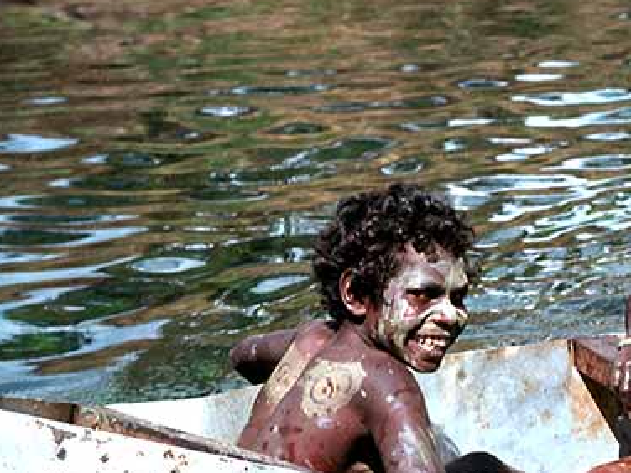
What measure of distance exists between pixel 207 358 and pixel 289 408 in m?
2.51

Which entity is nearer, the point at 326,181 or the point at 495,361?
the point at 495,361

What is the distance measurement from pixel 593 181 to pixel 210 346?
125 inches

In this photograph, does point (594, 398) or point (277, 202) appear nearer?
point (594, 398)

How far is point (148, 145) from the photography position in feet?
39.1

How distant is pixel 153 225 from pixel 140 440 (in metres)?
5.29

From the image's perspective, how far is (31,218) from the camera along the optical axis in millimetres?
10090

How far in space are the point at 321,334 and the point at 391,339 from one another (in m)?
0.28

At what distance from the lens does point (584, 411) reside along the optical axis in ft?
21.1

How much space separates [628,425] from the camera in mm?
6358

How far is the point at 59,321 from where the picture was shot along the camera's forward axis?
816 centimetres

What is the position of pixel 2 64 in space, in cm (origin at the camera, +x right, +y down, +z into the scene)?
(-234, -128, 1535)

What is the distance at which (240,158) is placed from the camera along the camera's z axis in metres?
11.4

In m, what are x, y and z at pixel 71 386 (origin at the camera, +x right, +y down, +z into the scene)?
(-0.88, 0.54, 7.25)

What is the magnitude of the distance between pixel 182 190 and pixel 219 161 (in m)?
0.72

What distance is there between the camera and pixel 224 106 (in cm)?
1303

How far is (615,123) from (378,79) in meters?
2.49

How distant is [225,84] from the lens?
546 inches

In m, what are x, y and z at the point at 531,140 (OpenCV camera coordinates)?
(1.23, -0.55, 11.30)

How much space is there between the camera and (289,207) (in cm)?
1010
